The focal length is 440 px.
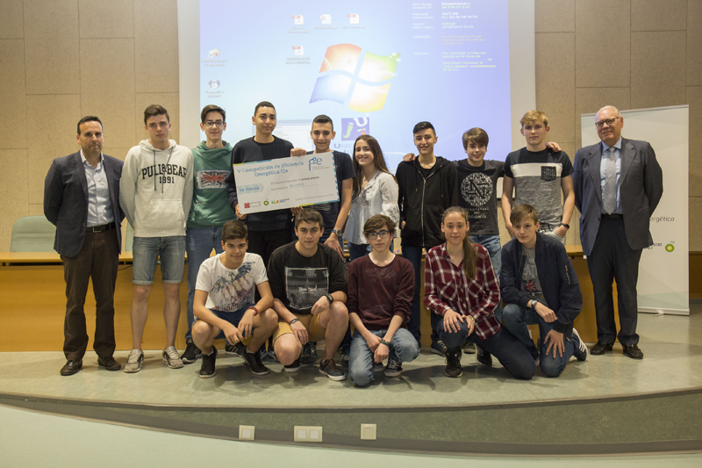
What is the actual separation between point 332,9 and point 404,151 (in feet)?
5.52

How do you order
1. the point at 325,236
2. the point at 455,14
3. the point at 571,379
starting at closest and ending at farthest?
the point at 571,379
the point at 325,236
the point at 455,14

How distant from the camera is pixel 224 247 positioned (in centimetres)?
258

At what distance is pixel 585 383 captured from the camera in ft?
7.84

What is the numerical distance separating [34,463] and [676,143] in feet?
17.9

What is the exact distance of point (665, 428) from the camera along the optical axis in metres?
2.11

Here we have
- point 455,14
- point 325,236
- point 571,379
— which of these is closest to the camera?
point 571,379

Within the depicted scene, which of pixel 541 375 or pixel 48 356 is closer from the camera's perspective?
pixel 541 375

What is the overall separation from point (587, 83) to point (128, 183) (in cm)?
486

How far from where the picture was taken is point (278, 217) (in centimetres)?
297

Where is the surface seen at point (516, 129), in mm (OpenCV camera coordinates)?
(1782, -1125, 4762)

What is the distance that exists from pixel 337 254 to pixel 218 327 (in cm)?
82

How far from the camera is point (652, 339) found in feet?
11.0

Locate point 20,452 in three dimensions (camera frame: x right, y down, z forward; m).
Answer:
(-1.49, 0.99, 1.99)

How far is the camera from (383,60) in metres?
4.72

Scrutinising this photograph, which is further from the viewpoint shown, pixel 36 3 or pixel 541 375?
pixel 36 3

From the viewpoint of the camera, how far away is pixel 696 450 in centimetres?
208

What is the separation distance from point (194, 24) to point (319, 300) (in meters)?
3.71

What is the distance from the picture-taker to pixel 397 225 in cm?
294

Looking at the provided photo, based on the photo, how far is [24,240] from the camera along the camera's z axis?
419 centimetres

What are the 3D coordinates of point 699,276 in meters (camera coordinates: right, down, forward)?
(3.99, 0.48, 5.05)

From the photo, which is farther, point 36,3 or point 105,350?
point 36,3

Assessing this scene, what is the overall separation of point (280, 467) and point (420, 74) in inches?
160
